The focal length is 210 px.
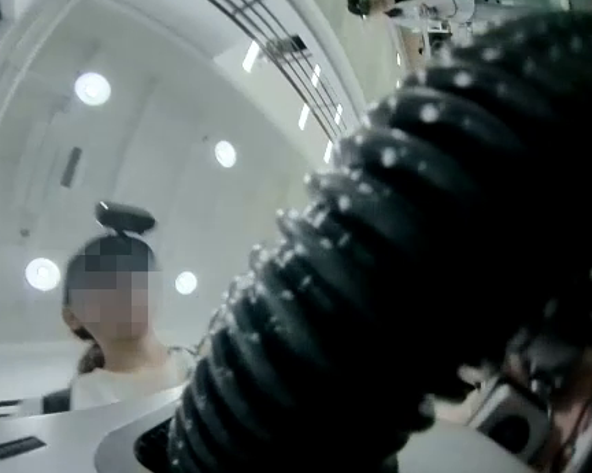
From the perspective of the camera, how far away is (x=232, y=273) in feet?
20.474

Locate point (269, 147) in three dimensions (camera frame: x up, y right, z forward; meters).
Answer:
(2.661, -0.715, 6.162)

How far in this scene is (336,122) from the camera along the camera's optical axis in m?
4.976

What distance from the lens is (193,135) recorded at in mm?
4345

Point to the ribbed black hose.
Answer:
(381, 270)

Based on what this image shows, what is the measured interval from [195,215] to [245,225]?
1784 millimetres

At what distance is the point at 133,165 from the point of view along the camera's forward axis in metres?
3.444

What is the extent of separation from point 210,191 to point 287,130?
9.163ft

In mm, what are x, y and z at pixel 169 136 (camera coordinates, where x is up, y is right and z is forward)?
(2302, -2582, 3918)

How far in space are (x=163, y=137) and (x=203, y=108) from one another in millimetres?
1176

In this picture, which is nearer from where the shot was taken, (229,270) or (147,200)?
(147,200)

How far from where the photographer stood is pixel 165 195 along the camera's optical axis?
4124 millimetres

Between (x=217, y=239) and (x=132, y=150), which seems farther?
(x=217, y=239)

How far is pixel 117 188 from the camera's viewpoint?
10.556 feet

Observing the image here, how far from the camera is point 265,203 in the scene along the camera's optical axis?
674.5 centimetres

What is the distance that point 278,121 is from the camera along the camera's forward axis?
5.565 metres

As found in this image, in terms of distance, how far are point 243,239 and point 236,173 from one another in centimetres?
197.0
